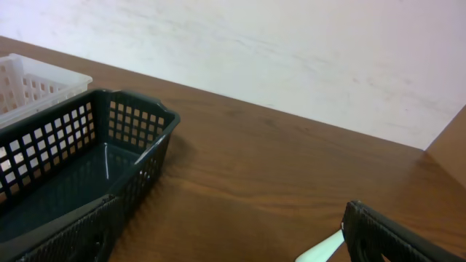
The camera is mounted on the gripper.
Which horizontal direction must the black basket at (83, 151) itself travel to be centred in the picture?
Right
Is the white basket at (38, 84) farther left than the robot hand?
Yes
To reach the black basket at (83, 151) in this image, which way should the white basket at (38, 84) go vertically?
Down
